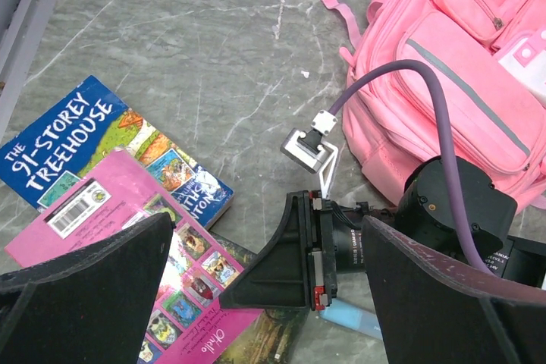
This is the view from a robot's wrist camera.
[INFO] the blue book @ (72, 143) left or right of hand: left
[INFO] sideways alignment to the pink book @ (129, 189) (centimeters; count right as positive): -13
